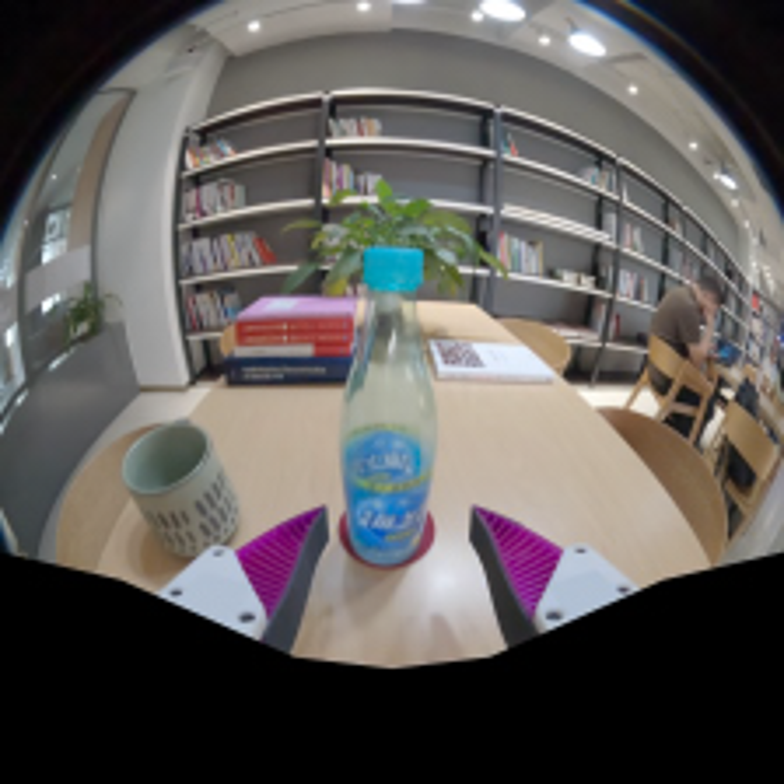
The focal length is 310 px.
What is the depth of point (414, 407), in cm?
16.2
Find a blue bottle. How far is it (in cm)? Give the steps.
Pixel: (386, 432)
Endpoints: (344, 407), (432, 407)
Size in the image = 432 - 344 = 88 px
True size ~ 4.9 cm
Depth = focal length * true size / size in the image = 310 * 4.9 / 88 = 17.3 cm
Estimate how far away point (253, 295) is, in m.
2.043
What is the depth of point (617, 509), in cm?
26.2
